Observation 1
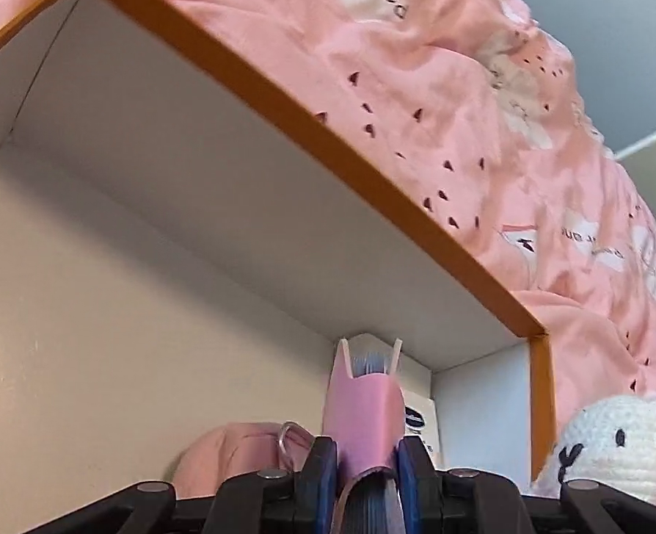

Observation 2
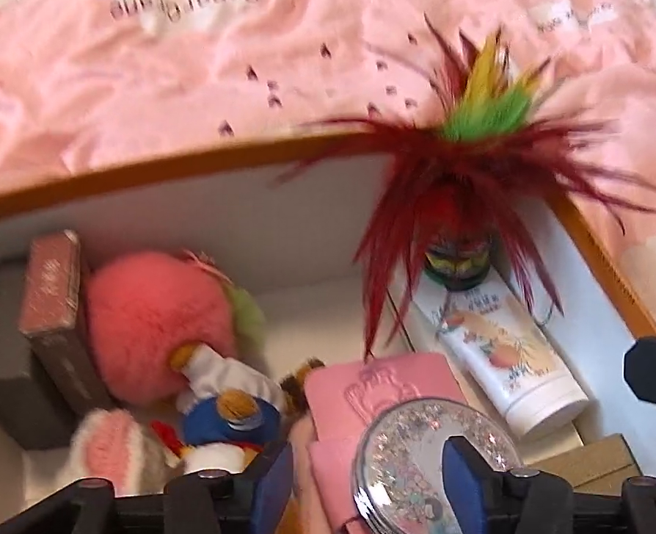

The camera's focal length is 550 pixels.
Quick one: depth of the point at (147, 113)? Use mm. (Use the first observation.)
223 mm
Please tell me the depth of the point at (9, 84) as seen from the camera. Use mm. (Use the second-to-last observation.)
177 mm
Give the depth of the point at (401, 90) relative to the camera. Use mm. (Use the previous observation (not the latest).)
503 mm
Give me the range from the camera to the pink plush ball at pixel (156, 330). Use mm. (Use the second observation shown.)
244 mm
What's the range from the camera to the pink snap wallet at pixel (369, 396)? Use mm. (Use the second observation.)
234 mm
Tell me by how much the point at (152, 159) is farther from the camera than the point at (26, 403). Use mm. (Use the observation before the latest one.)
45 mm
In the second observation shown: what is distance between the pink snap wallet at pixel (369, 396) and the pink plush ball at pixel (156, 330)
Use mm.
102 mm
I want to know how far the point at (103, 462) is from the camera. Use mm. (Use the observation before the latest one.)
212 mm
